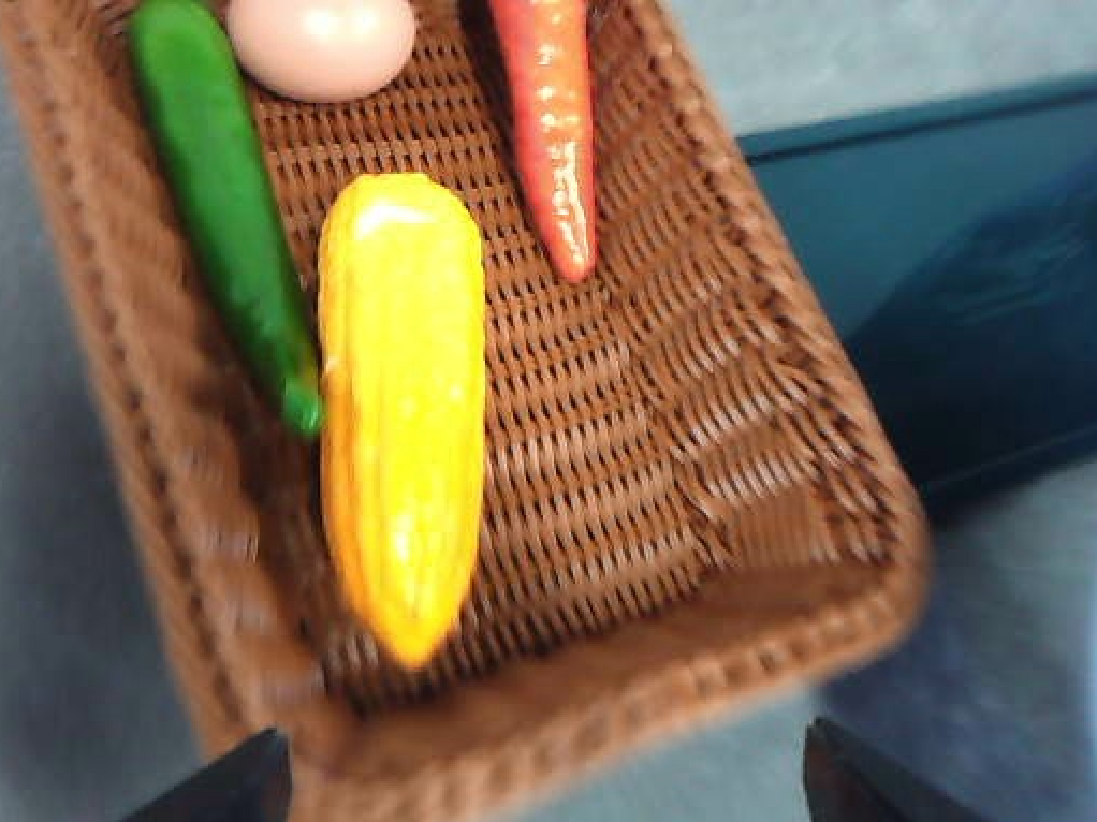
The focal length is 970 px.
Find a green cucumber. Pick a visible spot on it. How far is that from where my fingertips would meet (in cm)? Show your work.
Where the fingertips would meet: at (558, 750), depth ~ 12.3 cm
Green cucumber: at (230, 204), depth ~ 28.7 cm
Forward = object depth - fingertip depth = 28.7 - 12.3 = 16.4 cm
Right of the fingertips ~ -9.5 cm
Down from the fingertips ~ -12.1 cm
Straight-line distance = sqrt(forward**2 + right**2 + down**2) = sqrt(16.4**2 + (-9.5)**2 + (-12.1)**2) = 22.5 cm
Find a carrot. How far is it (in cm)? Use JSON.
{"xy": [552, 129], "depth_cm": 31.8}
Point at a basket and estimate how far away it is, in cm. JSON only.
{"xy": [793, 464], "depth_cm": 29.3}
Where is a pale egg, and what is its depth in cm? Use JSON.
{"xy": [323, 39], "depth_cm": 31.1}
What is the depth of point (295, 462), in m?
0.29
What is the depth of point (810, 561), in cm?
28.8
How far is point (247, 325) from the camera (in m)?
0.28
